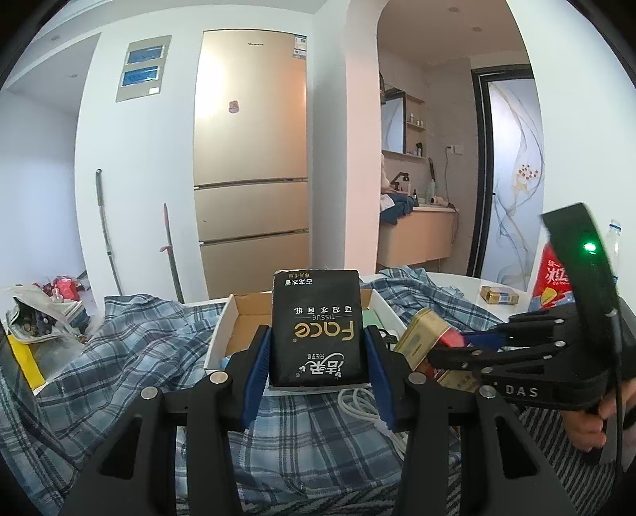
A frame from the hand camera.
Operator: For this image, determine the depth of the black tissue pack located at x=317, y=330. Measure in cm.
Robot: around 11.3 cm
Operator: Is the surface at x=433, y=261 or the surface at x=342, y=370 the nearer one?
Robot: the surface at x=342, y=370
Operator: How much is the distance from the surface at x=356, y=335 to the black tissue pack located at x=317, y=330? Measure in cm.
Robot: around 1.9 cm
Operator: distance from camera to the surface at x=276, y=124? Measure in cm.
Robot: around 95.2 cm
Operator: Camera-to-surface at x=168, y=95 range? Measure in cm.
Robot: around 102.5 cm
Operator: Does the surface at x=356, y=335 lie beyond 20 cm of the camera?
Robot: nope
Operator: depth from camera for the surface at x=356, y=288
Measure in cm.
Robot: around 12.4 cm
